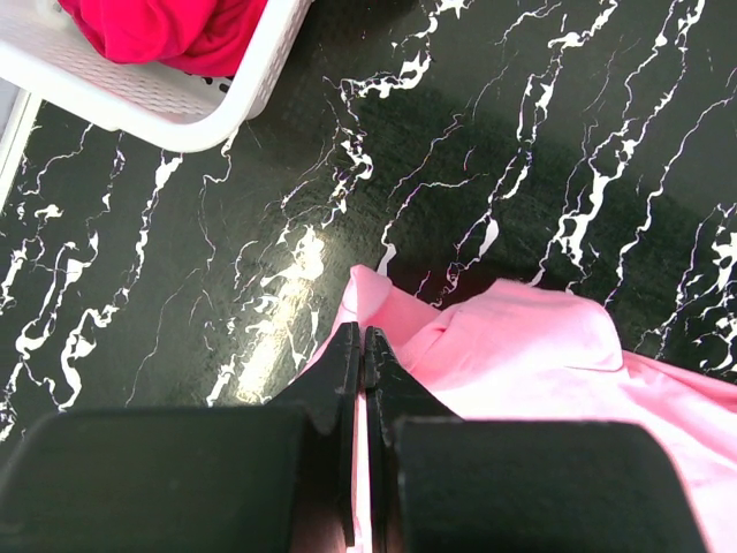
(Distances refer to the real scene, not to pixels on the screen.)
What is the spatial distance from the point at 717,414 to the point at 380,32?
33.5 centimetres

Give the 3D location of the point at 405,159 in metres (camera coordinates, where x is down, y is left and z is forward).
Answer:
(-0.085, -0.025, 0.315)

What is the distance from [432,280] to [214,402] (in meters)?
0.19

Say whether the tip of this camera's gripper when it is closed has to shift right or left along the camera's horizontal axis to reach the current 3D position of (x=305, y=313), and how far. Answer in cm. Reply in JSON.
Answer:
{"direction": "left", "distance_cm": 4.6}

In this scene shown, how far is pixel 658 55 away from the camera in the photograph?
0.29 meters

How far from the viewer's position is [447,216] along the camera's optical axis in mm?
316

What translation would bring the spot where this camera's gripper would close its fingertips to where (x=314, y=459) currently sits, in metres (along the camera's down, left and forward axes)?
(-0.002, 0.004, -0.105)

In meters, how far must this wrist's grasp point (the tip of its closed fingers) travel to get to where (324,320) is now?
0.19

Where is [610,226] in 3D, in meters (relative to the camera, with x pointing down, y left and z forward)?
(-0.037, -0.165, 0.305)

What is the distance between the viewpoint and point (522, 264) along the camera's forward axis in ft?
1.03

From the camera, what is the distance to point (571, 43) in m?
0.30

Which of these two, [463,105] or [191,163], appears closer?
[463,105]

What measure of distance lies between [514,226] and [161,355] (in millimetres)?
282

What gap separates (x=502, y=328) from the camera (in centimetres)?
26.2

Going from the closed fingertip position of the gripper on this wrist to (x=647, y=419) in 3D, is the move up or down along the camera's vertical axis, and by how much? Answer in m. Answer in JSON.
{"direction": "down", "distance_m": 0.070}

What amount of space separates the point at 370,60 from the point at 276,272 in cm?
16.4

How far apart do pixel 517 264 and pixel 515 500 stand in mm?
300

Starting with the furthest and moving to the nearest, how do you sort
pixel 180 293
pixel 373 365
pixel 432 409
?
pixel 180 293 > pixel 373 365 > pixel 432 409

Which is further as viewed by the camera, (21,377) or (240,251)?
(21,377)

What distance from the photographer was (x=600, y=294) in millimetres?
310

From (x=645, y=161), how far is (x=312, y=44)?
242 mm

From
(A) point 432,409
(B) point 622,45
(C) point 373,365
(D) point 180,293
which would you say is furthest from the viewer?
(D) point 180,293

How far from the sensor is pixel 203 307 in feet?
1.12

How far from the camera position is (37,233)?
1.144 ft

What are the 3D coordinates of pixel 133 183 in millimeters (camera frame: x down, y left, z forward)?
(-73, 179, 337)

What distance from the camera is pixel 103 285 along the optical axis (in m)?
0.35
